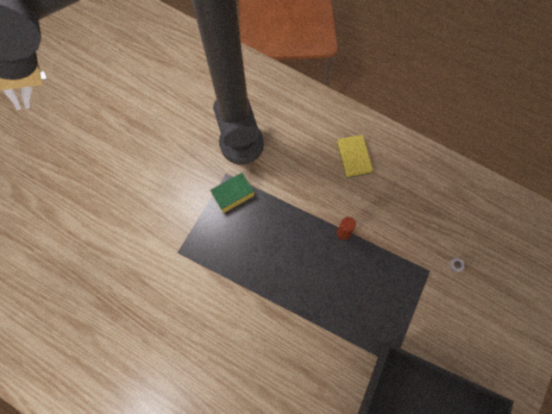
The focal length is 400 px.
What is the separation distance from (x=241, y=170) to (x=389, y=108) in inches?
55.16

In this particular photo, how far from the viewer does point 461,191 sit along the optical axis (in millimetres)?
1069

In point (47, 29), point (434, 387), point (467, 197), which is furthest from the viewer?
point (47, 29)

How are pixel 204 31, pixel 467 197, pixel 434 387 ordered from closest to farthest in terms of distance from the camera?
pixel 204 31 → pixel 434 387 → pixel 467 197

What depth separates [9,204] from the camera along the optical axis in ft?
3.61

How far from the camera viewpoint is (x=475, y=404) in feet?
2.93

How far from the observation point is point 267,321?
97.5 cm

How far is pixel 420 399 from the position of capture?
90.1 centimetres

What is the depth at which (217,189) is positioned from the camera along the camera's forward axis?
1.06m

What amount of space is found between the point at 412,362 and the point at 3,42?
3.184ft

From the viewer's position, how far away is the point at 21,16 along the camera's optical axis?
503 millimetres

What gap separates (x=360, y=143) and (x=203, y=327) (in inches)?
24.96

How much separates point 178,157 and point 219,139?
0.13 metres

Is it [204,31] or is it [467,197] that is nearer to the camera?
[204,31]

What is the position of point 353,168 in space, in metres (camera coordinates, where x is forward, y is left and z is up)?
(1.075, -0.210, 0.105)

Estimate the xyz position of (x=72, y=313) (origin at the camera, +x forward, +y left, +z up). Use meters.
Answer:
(1.000, 0.494, -0.258)

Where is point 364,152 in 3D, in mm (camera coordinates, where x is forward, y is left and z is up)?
(1090, -245, 152)

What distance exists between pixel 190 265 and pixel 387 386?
560 mm

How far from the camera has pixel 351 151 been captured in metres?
1.09

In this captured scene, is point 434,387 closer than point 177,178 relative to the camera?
Yes

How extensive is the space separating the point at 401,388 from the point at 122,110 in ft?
3.45

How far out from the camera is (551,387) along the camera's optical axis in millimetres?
1715
